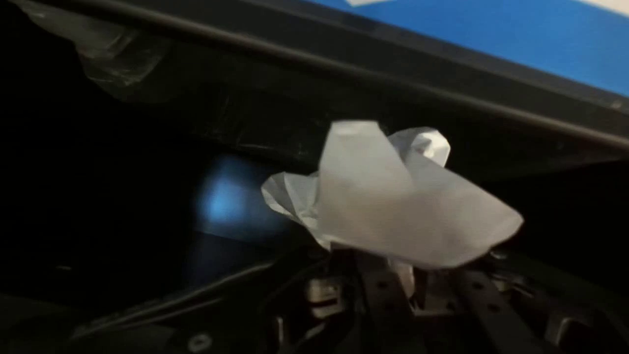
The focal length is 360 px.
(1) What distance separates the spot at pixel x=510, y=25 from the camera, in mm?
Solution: 163mm
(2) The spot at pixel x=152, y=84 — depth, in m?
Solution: 0.353m
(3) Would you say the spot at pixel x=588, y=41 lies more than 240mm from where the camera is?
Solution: no
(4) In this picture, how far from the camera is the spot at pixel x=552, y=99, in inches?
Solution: 6.4in
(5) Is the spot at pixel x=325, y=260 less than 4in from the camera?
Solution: no
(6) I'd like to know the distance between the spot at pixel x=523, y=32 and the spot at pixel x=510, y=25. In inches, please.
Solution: 0.3in
